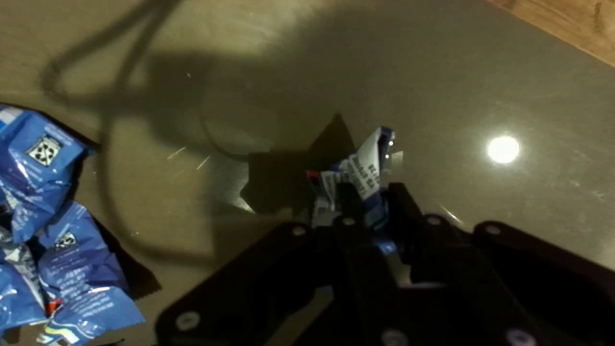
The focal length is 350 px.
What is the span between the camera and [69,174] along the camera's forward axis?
0.163m

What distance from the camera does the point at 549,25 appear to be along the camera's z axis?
177 mm

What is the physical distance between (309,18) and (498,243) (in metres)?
0.126

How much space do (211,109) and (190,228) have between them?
0.210ft

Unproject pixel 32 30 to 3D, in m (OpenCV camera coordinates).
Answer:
(-0.125, -0.065, 0.159)

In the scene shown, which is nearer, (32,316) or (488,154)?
(32,316)

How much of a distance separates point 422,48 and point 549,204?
0.381 feet

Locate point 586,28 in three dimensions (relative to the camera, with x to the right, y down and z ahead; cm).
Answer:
(14.0, -7.4, 17.8)

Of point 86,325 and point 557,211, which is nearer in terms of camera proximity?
point 86,325

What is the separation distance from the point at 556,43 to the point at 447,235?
0.429 ft

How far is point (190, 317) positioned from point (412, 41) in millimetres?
155

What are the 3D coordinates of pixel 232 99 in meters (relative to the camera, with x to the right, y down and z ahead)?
(-0.038, -0.037, 0.173)

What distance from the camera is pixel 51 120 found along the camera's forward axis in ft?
0.555

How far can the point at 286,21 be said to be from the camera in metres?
0.166

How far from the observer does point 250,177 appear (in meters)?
0.183

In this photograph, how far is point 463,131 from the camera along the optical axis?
18.6cm

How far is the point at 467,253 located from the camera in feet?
0.332

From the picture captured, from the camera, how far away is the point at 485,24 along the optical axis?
6.84 inches

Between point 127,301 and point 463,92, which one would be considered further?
point 463,92

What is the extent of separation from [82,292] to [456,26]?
214mm

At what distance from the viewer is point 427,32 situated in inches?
6.80
